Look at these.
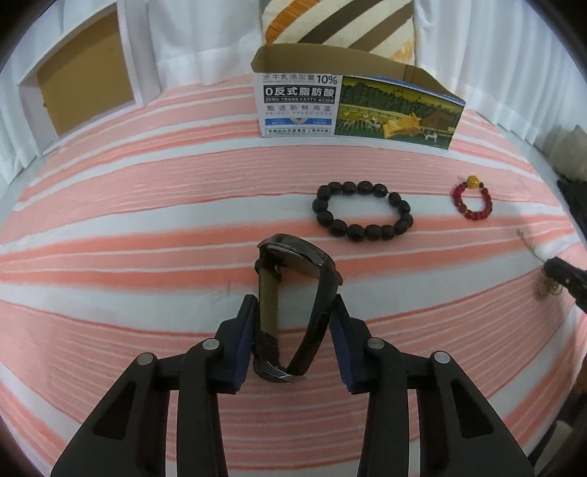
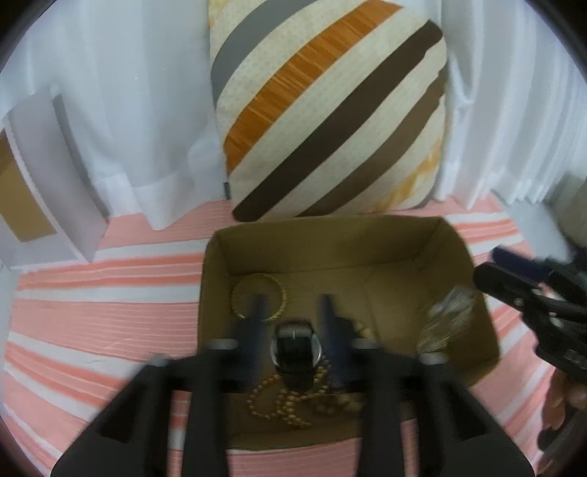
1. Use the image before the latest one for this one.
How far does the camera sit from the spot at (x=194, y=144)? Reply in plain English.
About 23.4 cm from the camera.
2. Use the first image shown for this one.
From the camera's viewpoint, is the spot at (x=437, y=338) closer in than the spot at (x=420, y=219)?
Yep
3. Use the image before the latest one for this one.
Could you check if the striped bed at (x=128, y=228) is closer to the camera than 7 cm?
Nope
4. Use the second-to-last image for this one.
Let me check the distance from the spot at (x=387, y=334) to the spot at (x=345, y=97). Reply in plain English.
They're about 22.5 cm apart.
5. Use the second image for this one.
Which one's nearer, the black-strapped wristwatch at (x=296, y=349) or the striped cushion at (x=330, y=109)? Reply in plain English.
The black-strapped wristwatch is the nearer one.
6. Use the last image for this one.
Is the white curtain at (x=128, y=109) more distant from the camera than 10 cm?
Yep
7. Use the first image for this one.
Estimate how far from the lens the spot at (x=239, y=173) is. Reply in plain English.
Roughly 19.8 cm.
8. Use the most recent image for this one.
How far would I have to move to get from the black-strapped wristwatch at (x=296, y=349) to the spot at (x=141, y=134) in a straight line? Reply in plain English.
Approximately 30.4 cm.
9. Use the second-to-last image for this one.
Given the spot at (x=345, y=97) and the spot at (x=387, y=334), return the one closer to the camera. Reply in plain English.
The spot at (x=387, y=334), by the look of it.
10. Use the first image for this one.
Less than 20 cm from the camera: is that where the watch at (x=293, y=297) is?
Yep
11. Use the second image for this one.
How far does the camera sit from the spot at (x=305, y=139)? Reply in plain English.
Its depth is about 25.5 cm.
